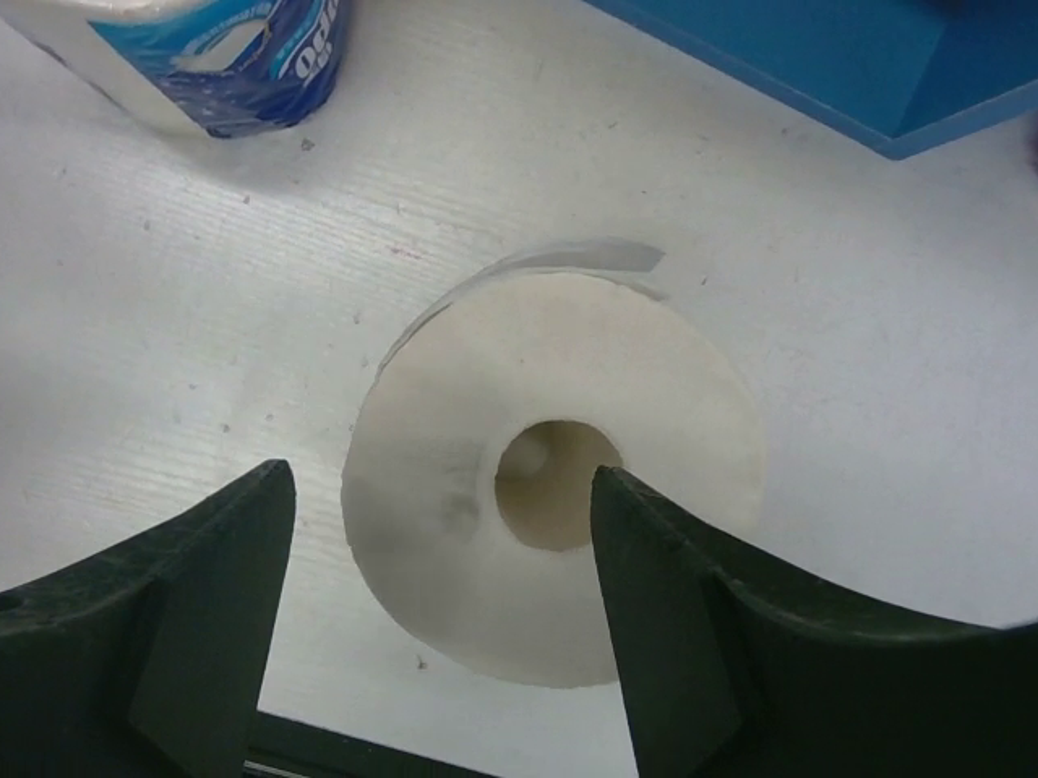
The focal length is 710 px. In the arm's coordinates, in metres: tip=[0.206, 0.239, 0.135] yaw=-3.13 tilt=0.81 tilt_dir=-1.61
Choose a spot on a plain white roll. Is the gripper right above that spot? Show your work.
Plain white roll: pixel (552, 347)
Where the gripper would land: (435, 451)
Gap right in the picture: about 0.029 m
Gap up in the picture: about 0.027 m
Picture right, in the arm's axes = (cos(yaw), sin(yaw)) = (cos(-3.13), sin(-3.13)) = (-1.000, -0.012)
Picture up, in the arm's axes = (-sin(yaw), cos(yaw)) = (0.012, -1.000)
Move = gap right * picture right + gap up * picture up = 0.029 * (-1.000, -0.012) + 0.027 * (0.012, -1.000) = (-0.029, -0.027) m
Target = tip + move = (0.206, 0.239) + (-0.029, -0.027) = (0.177, 0.212) m
Distance to move = sqrt((-0.029)^2 + (-0.027)^2) = 0.040 m
Lined up (within 0.02 m)? 0.040 >= 0.02, so no
